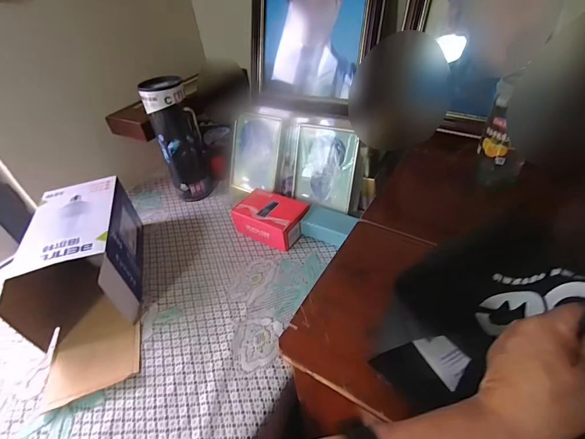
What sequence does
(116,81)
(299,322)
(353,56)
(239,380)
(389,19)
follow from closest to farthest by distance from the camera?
(299,322), (239,380), (389,19), (353,56), (116,81)

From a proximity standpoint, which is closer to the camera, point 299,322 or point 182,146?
point 299,322

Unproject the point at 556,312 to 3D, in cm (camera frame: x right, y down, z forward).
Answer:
(19.7, 7.0, 24.0)

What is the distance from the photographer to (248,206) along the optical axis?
69.4 centimetres

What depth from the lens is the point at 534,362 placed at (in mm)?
220

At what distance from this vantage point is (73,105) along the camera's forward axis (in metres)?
0.82

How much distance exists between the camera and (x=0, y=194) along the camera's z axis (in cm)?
79.6

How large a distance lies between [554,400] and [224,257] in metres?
0.56

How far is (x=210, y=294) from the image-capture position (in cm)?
59.6

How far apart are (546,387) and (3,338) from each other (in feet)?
2.48

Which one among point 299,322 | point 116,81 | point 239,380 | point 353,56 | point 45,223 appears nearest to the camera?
point 299,322

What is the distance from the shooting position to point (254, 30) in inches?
30.74

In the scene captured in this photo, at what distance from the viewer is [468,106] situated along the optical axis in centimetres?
61.2

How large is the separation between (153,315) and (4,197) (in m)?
0.57

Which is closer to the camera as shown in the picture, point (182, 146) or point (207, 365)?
point (207, 365)

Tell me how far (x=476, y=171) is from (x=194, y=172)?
1.985 feet

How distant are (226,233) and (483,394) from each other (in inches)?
22.72

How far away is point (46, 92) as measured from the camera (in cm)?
75.7

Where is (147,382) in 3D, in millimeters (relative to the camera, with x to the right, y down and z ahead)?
(-218, 244, 484)

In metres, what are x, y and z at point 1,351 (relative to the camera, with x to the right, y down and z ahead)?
(-0.488, 0.221, 0.540)

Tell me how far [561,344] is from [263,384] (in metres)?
0.36

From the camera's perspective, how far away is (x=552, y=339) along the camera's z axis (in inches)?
8.81

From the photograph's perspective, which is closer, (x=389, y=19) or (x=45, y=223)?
(x=45, y=223)
